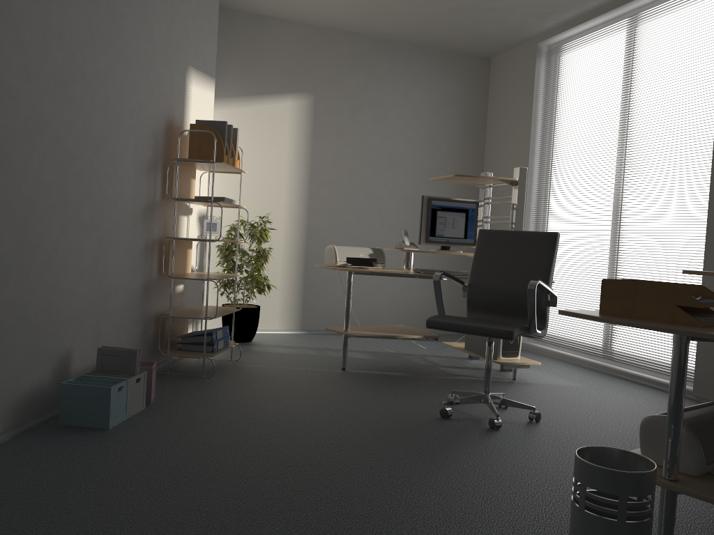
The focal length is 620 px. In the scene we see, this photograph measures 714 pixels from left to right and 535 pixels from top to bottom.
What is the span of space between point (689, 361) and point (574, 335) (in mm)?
1071

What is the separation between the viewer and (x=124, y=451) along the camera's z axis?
2.55 meters

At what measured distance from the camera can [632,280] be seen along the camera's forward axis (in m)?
2.14

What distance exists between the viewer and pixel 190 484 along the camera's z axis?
7.39 ft

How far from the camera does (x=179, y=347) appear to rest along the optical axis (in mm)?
4180

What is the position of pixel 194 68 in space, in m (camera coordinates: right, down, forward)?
(-1.17, -1.43, 4.44)

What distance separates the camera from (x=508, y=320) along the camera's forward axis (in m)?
3.57

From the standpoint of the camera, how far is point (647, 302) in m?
1.89

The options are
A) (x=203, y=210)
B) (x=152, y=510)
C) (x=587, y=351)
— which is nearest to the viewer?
(x=152, y=510)

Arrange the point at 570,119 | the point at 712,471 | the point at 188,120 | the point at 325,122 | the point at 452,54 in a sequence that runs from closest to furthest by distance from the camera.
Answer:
the point at 712,471, the point at 188,120, the point at 570,119, the point at 325,122, the point at 452,54

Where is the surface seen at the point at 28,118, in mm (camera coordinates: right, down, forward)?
(-1405, -636, 2642)

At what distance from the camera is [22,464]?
234cm

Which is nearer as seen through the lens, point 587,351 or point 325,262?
point 325,262

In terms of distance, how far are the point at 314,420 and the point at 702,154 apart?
335 cm

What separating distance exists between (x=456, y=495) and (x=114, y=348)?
6.07 ft

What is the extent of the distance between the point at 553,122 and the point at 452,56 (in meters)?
1.34

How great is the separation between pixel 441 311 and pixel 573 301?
8.39 ft

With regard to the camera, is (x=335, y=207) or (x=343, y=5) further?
(x=335, y=207)

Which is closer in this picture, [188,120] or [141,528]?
[141,528]

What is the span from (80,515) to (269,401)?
1.55 m

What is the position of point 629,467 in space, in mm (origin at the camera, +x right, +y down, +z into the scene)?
(779, 572, 1765)

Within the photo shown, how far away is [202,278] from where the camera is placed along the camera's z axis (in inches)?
155

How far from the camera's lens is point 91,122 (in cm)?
314
